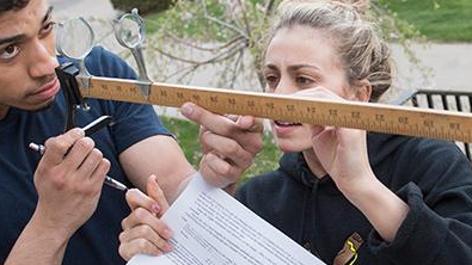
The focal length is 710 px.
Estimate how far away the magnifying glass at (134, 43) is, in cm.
192.5
